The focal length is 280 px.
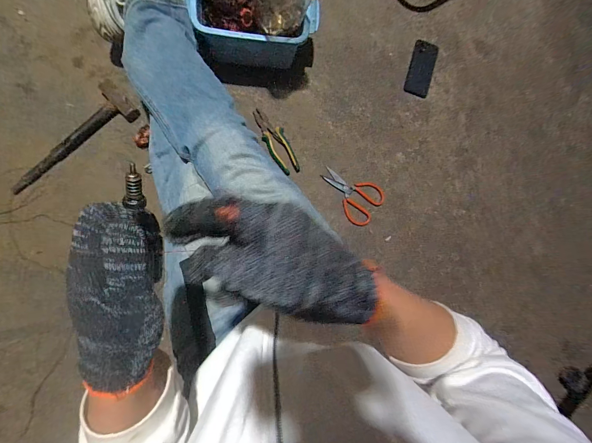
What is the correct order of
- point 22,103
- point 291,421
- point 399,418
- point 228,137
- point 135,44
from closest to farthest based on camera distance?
point 399,418 → point 291,421 → point 228,137 → point 135,44 → point 22,103

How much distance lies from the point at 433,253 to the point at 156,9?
2.867 feet

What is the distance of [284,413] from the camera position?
9.73 inches

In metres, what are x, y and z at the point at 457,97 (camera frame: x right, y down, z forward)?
(0.451, -0.347, 0.786)

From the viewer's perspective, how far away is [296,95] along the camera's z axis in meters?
0.775

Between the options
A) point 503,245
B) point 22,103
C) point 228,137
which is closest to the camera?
point 228,137

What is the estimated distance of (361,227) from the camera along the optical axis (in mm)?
815

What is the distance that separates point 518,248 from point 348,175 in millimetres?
522

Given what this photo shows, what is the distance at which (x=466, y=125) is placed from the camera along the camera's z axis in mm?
797

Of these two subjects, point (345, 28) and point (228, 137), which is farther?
point (345, 28)

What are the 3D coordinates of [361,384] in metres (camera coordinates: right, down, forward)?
(0.059, 0.148, 0.255)

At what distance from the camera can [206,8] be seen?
634 millimetres

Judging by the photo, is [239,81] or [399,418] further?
[239,81]

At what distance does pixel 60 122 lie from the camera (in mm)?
708

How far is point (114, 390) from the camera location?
19.7 cm

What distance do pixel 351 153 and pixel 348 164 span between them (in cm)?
3.0

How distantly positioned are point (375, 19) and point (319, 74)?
21.6cm

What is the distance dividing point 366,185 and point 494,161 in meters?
0.376

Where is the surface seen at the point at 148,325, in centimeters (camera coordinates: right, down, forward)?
(-10.4, 7.3, 19.8)

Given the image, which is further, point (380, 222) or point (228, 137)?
point (380, 222)

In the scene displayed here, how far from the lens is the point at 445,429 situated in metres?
0.203

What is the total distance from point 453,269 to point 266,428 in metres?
0.721

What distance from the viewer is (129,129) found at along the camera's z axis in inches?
28.45
